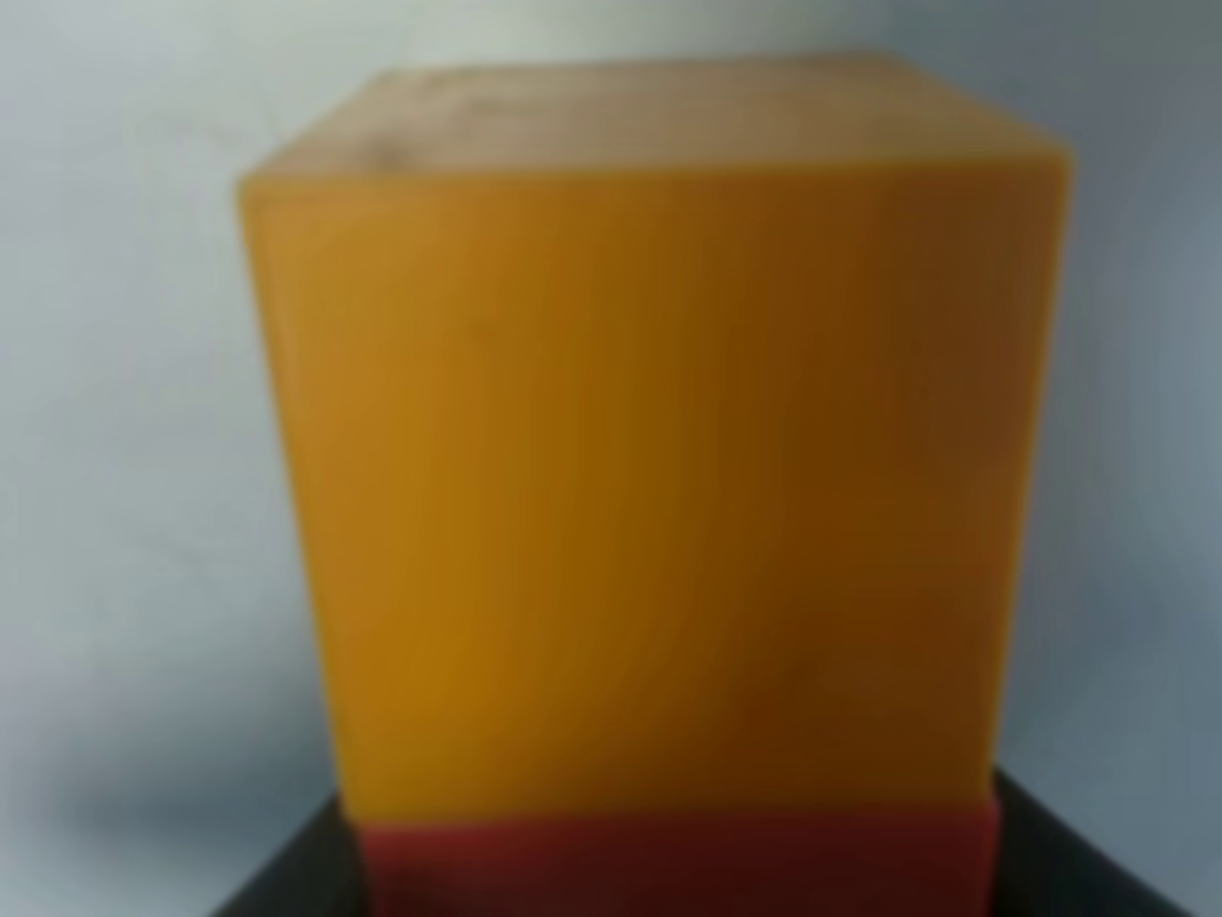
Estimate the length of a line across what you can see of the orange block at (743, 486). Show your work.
Physical size ≈ 4.6 cm
Endpoints: (293, 486), (1026, 486)
Size in pixels = 1026 − 293 = 733 px
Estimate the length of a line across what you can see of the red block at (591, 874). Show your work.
Physical size ≈ 4.6 cm
Endpoints: (371, 884), (993, 857)
Size in pixels = √((993 − 371)² + (884 − 857)²) = 623 px
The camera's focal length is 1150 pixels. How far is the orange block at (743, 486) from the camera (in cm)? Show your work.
Depth = focal length × physical size ÷ size in pixels = 1150 × 4.6 ÷ 733 = 7.2 cm
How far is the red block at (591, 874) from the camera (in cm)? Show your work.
Depth = focal length × physical size ÷ size in pixels = 1150 × 4.6 ÷ 623 = 8.5 cm
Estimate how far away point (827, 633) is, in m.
0.08
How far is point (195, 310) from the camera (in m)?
0.10
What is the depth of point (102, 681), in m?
0.12
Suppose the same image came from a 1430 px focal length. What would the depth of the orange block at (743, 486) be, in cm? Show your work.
Depth = focal length × physical size ÷ size in pixels = 1430 × 4.6 ÷ 733 = 9.0 cm
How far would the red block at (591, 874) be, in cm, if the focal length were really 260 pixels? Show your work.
Depth = focal length × physical size ÷ size in pixels = 260 × 4.6 ÷ 623 = 1.9 cm
